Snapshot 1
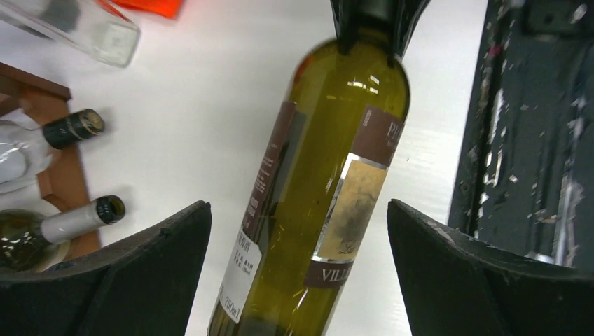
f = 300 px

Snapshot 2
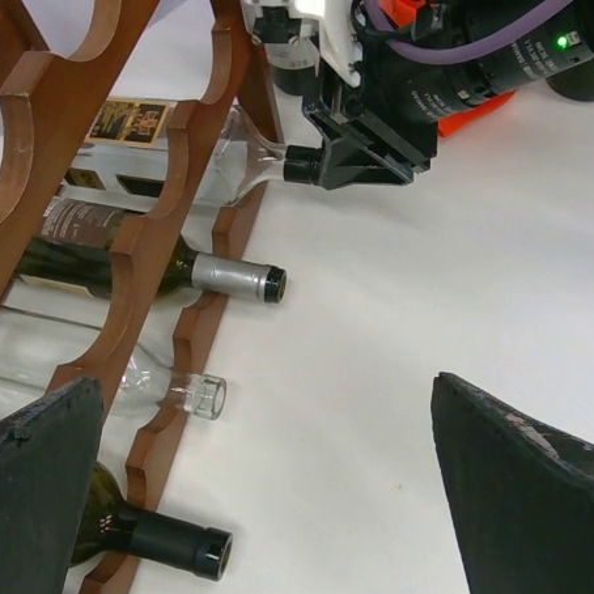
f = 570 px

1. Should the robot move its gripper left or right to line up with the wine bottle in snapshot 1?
left
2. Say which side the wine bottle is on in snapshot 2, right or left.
left
